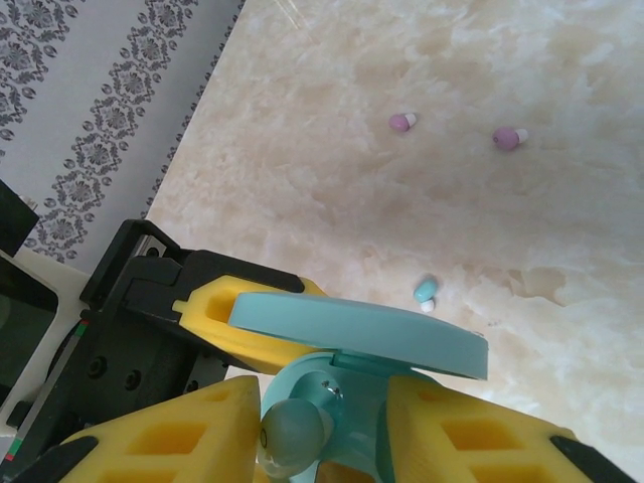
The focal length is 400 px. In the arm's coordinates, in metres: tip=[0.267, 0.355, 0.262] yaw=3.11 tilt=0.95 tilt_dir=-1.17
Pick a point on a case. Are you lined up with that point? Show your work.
Case: at (352, 326)
Spot straight below the gripper: (324, 395)
Offset right in the picture ≈ 0.017 m
Offset up in the picture ≈ 0.012 m
Picture right, in the arm's axes = (cos(yaw), sin(yaw)) = (cos(3.11), sin(3.11)) = (-1.000, 0.032)
Picture up, in the arm's axes = (-sin(yaw), cos(yaw)) = (-0.032, -1.000)
Move = offset right × picture right + offset up × picture up = 0.017 × (-1.000, 0.032) + 0.012 × (-0.032, -1.000) = (-0.017, -0.011) m
Goal = tip + move = (0.267, 0.355) + (-0.017, -0.011) = (0.250, 0.344) m
Distance to move = √((-0.017)² + (-0.011)²) = 0.02025 m
Lined up (within 0.02 m)? 0.02025 ≥ 0.02, so no
